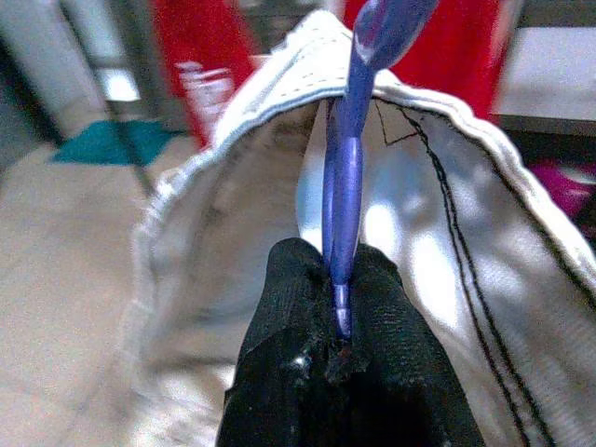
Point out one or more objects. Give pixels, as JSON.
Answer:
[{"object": "purple hanger", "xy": [349, 140]}]

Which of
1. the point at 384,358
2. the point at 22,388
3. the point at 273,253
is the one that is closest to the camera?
the point at 384,358

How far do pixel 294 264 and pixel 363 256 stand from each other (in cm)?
1.5

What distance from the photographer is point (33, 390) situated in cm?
89.2

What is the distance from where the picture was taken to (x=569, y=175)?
92.7cm

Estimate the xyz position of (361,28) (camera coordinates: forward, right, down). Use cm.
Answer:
(6.2, 1.1, -3.2)

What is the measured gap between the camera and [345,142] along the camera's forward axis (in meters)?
0.074

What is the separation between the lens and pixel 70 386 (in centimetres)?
88.9

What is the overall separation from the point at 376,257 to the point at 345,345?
0.074ft

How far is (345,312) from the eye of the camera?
7.3 centimetres

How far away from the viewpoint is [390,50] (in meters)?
0.061

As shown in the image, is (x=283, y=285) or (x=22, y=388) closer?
(x=283, y=285)

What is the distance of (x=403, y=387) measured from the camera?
5.6cm

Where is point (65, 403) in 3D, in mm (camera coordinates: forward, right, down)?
(874, -538, 427)

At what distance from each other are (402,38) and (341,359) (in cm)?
5.3

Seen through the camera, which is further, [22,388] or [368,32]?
[22,388]

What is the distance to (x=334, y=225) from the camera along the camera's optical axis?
0.258 feet
